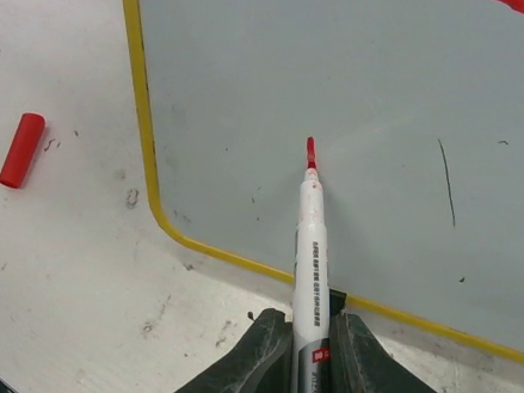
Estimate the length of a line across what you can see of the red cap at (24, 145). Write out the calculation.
True size ≈ 4.4 cm
Edges: (9, 186), (37, 114)
Size in the image = √((37 − 9)² + (186 − 114)²) = 77 px
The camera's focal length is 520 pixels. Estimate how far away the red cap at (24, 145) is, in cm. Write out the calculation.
Depth = focal length × true size / size in the image = 520 × 4.4 / 77 = 29.7 cm
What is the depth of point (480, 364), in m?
0.238
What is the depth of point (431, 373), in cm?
23.9
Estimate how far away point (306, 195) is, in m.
0.179
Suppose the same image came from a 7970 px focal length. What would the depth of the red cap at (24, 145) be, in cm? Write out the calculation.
Depth = focal length × true size / size in the image = 7970 × 4.4 / 77 = 455.4 cm
